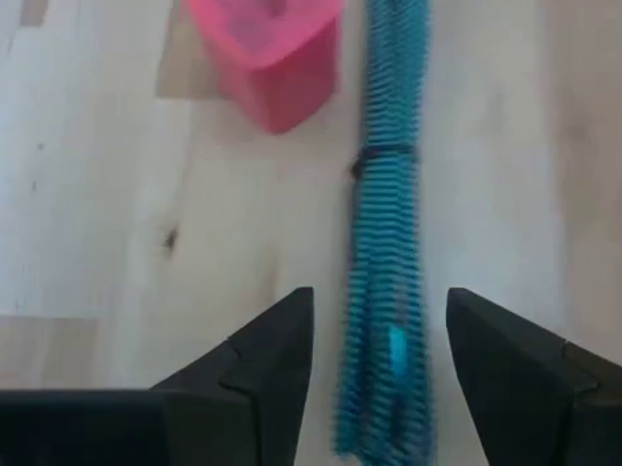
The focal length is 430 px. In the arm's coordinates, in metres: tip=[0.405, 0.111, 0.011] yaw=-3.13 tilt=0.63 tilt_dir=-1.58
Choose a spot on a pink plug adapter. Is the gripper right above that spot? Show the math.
Pink plug adapter: pixel (267, 25)
Where the gripper would land: (380, 304)
Offset right in the picture ≈ -0.029 m
Offset up in the picture ≈ 0.067 m
Picture right, in the arm's axes = (cos(yaw), sin(yaw)) = (cos(-3.13), sin(-3.13)) = (-1.000, -0.012)
Picture up, in the arm's axes = (-sin(yaw), cos(yaw)) = (0.012, -1.000)
Move = offset right * picture right + offset up * picture up = -0.029 * (-1.000, -0.012) + 0.067 * (0.012, -1.000) = (0.030, -0.067) m
New position = tip + move = (0.405, 0.111) + (0.030, -0.067) = (0.435, 0.044) m
Distance to move = sqrt(0.030^2 + (-0.067)^2) = 0.073 m
Lined up (within 0.02 m)? 0.073 >= 0.02, so no
